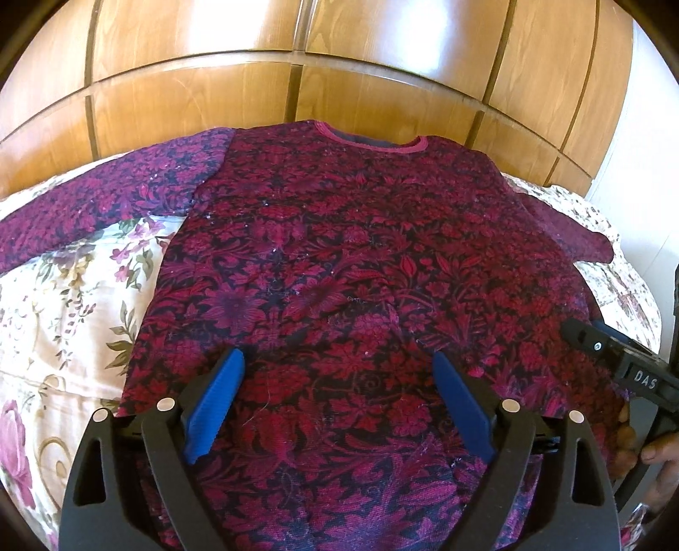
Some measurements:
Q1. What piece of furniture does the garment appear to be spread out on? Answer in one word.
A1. Bed

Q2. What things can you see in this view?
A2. I can see a dark red and black patterned top, a floral sheet, shiny wooden panels, a white wall, black grippers with blue pads, and part of a person's hand.

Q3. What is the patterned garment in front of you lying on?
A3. It is lying on a pale fabric printed with flowers.

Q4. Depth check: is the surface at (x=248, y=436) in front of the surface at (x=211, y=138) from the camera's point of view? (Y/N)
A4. Y

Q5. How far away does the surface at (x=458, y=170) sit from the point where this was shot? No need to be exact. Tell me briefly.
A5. Somewhere near 10in.

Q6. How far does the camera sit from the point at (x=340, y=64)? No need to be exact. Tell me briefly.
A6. Estimated at 12in.

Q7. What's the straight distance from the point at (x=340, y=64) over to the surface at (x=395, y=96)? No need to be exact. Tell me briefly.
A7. roughly 4in

